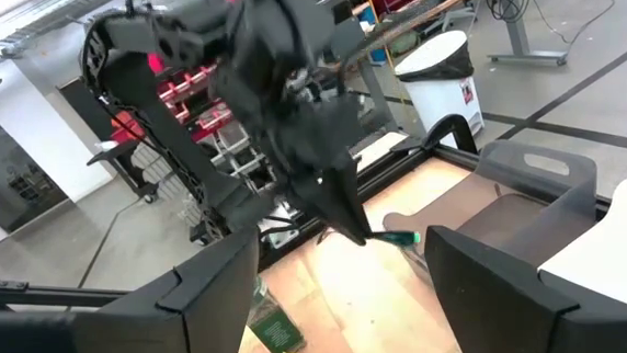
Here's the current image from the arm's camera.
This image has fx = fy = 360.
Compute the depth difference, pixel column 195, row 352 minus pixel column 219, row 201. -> -478 mm.
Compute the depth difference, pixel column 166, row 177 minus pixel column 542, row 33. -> -467 mm.
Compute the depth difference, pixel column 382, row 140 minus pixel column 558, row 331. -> 744 mm.
